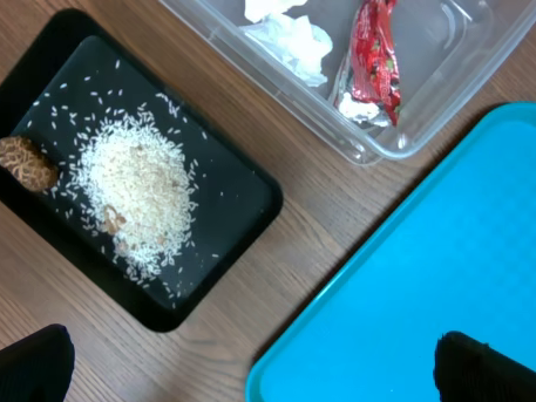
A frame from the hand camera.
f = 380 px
the teal tray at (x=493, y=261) left/right of gripper: right
the teal tray ahead of fingertips along the tool axis (cm): 25
